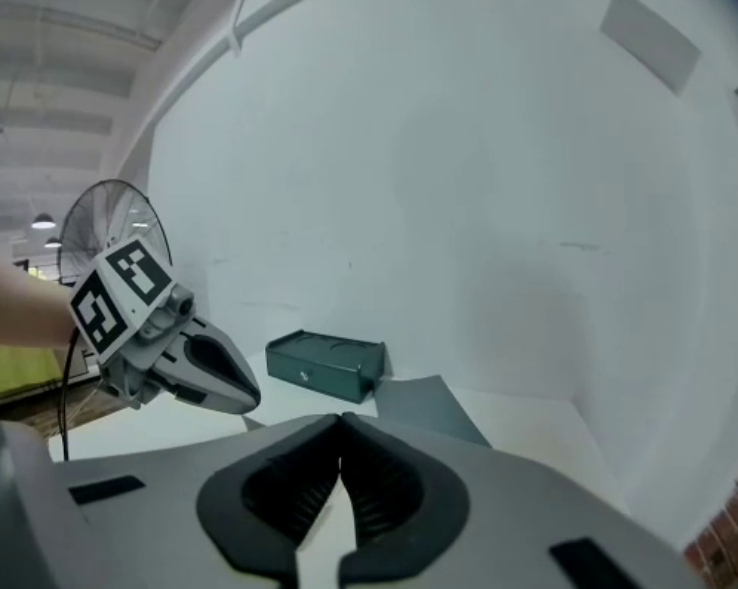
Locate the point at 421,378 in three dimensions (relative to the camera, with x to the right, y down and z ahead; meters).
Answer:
(0.125, 0.193, 0.500)

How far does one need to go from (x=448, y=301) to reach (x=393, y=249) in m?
0.16

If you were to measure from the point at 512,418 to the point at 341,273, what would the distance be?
48.1 cm

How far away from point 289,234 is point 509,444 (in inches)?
26.90

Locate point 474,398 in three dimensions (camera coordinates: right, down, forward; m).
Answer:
(0.224, 0.214, 0.426)

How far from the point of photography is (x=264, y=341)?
0.69 metres

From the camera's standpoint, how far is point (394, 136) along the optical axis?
1.516 ft

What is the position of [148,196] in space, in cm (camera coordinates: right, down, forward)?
(-151.0, -71.6, 105.2)

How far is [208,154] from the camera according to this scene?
729mm

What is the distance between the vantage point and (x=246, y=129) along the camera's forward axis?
24.75 inches

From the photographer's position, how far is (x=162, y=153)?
36.96 inches

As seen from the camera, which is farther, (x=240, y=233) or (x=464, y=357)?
(x=240, y=233)

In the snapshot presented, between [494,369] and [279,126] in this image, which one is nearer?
[494,369]

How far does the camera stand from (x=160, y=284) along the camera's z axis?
5.71 inches

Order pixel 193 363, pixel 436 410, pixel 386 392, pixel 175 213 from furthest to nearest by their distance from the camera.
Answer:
pixel 175 213, pixel 386 392, pixel 436 410, pixel 193 363

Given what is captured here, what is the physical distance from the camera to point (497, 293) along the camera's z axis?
1.406 feet

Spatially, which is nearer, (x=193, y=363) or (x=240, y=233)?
(x=193, y=363)

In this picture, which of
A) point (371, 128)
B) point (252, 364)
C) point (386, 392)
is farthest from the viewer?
point (252, 364)

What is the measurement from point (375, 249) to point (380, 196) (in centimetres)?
12.4

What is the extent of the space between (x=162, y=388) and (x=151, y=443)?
0.994 feet

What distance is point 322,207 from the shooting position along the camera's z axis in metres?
0.55

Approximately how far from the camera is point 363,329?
0.55 m

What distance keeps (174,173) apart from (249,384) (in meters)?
1.38
